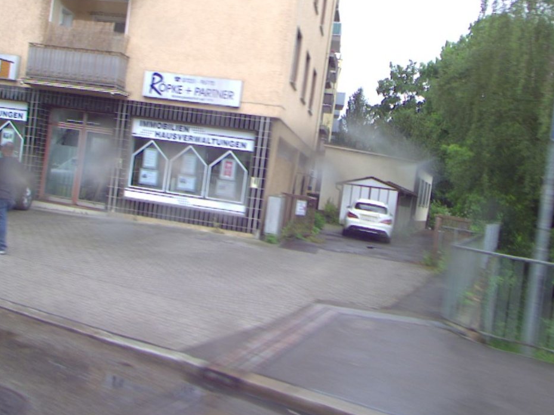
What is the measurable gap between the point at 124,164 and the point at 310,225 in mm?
7391

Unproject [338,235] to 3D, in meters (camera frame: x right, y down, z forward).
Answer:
(2.25, 0.99, 21.85)

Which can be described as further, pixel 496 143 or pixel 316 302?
pixel 496 143

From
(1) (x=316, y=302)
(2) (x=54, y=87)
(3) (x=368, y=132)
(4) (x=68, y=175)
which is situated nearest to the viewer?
(1) (x=316, y=302)

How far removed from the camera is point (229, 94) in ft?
48.8

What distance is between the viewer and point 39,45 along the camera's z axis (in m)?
15.7

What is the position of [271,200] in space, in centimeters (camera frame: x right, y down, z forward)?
(-16, -17, 1505)

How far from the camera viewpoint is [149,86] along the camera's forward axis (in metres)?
15.2

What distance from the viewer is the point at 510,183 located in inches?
1190

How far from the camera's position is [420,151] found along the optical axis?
178 ft

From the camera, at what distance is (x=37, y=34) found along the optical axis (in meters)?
15.7

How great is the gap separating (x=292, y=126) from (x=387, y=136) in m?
38.9

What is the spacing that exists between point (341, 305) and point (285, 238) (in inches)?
335

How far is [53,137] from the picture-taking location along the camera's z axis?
16887 millimetres

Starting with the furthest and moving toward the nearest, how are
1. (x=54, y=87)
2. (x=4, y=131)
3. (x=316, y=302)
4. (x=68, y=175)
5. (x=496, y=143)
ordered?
1. (x=496, y=143)
2. (x=4, y=131)
3. (x=68, y=175)
4. (x=54, y=87)
5. (x=316, y=302)

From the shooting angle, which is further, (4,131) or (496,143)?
(496,143)

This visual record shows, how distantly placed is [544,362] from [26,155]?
52.3 ft

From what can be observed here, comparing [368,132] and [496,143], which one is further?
[368,132]

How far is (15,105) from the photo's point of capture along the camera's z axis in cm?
1613

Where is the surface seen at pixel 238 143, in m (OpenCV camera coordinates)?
(-1.02, -1.61, 15.22)

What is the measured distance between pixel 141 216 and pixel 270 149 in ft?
12.7

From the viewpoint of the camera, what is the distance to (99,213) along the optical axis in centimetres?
1561

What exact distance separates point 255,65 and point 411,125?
41209 millimetres
